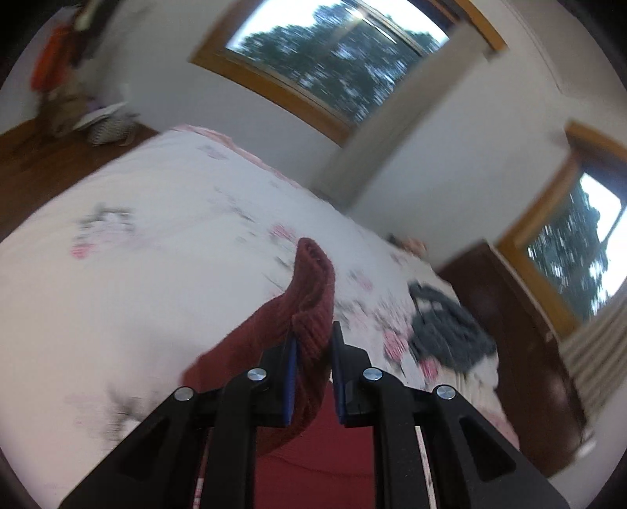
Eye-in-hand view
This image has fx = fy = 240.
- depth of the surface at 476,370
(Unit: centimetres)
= 89.9
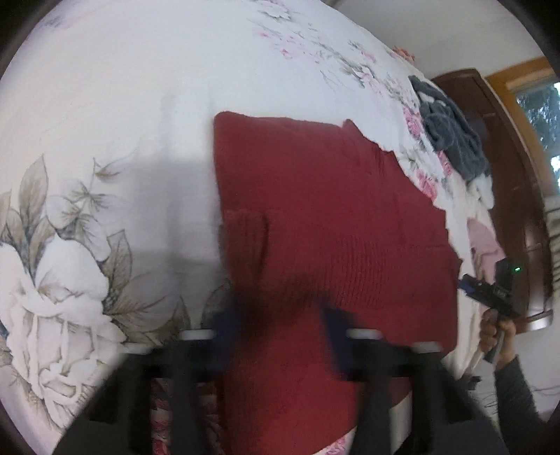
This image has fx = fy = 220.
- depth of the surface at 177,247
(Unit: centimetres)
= 12.7
